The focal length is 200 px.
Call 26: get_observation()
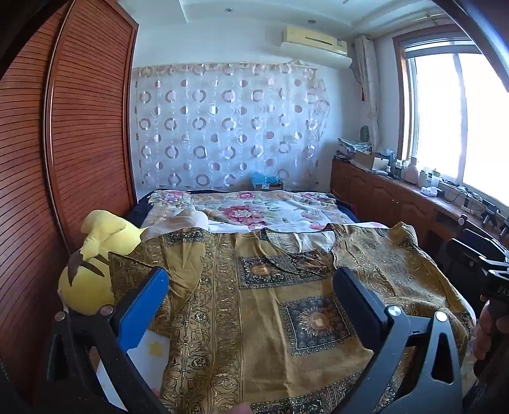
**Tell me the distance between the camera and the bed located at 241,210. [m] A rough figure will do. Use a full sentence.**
The picture puts the bed located at 241,210 at a depth of 1.2 m.

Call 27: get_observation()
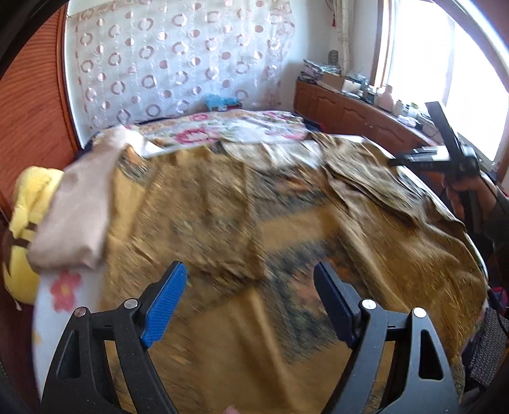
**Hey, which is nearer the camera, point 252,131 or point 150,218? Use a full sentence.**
Weighing point 252,131 against point 150,218 for camera distance, the nearer is point 150,218.

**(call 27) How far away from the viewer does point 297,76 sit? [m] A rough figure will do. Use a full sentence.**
The picture puts point 297,76 at a depth of 1.8 m.

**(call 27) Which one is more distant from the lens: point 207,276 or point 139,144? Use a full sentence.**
Between point 207,276 and point 139,144, the greater distance from the camera belongs to point 139,144.

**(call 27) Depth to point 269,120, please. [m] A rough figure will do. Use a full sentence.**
Seen from the camera, point 269,120 lies at a depth of 1.2 m.

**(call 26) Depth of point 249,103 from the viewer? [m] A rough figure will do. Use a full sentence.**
From the lens, point 249,103 is about 1.8 m away.

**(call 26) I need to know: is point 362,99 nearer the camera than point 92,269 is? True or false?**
false

